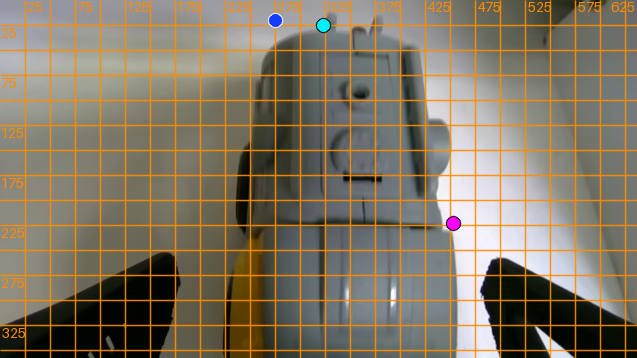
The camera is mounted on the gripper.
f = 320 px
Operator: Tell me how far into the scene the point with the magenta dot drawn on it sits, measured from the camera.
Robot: Estimated at 0.137 m.
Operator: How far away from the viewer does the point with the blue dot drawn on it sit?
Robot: Somewhere near 0.161 m.
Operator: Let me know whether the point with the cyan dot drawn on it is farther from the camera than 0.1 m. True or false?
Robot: True
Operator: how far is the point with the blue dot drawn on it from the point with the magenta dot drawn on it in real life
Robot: Somewhere around 0.128 m.
